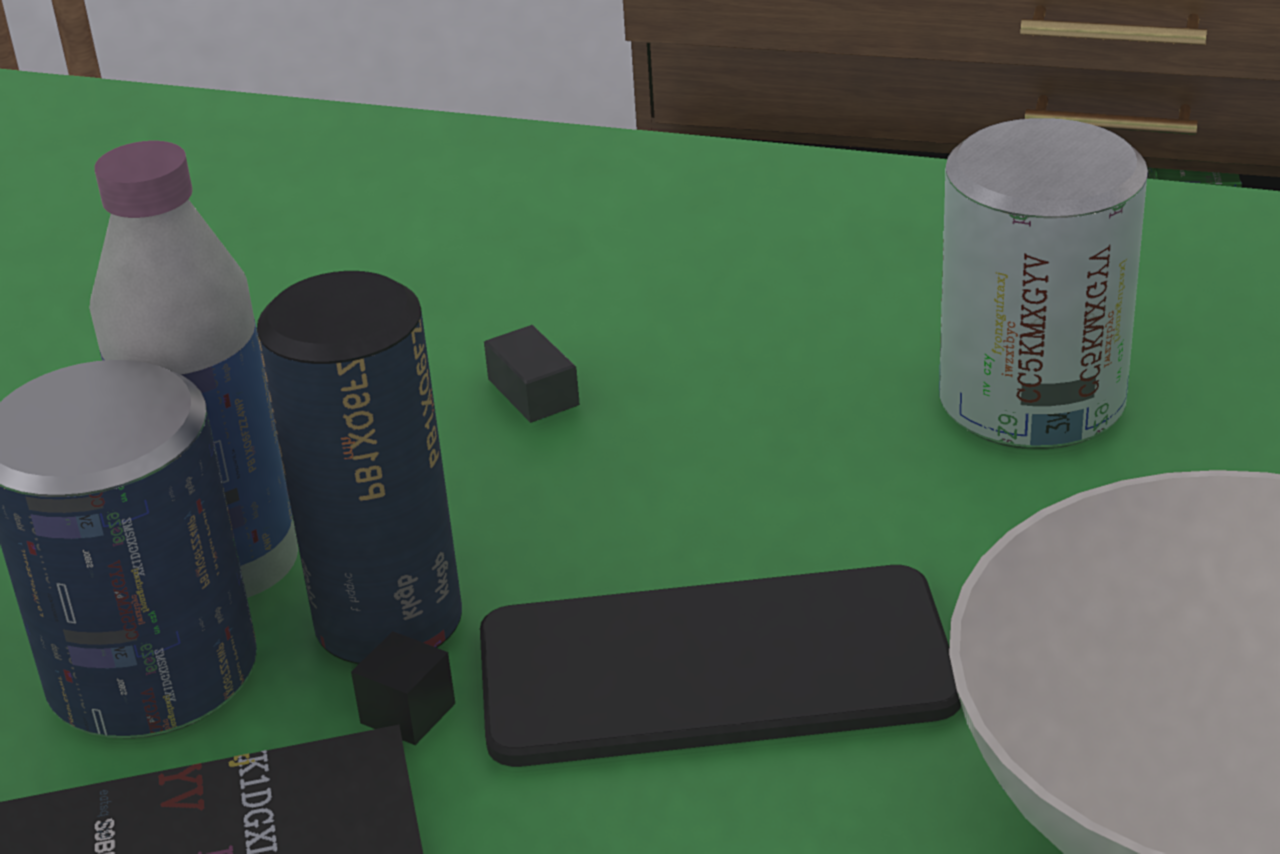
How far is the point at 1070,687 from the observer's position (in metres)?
0.672

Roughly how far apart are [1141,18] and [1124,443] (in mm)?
744

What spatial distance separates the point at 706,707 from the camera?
68.6 cm

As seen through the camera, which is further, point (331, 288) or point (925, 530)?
point (925, 530)

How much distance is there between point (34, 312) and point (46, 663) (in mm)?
292

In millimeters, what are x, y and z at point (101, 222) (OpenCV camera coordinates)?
(-261, -99, 1006)

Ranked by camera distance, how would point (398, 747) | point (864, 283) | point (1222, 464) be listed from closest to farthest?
point (398, 747) < point (1222, 464) < point (864, 283)

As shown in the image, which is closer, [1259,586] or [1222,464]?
[1259,586]

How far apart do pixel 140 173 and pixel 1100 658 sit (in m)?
0.353

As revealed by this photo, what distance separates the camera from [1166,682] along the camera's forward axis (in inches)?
26.91

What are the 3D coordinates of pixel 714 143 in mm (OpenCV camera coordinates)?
(37, -142, 1038)

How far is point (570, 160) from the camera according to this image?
103.2cm

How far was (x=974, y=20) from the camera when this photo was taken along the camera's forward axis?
1.504 meters

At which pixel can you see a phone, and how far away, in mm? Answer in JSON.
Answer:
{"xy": [713, 665], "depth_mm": 703}

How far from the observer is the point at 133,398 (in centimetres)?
67.3

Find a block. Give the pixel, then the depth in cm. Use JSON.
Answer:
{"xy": [404, 686], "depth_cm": 68.1}

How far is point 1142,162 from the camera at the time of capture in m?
0.771

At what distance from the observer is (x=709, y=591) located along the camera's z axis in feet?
2.414

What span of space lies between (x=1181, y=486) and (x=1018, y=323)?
11.3cm
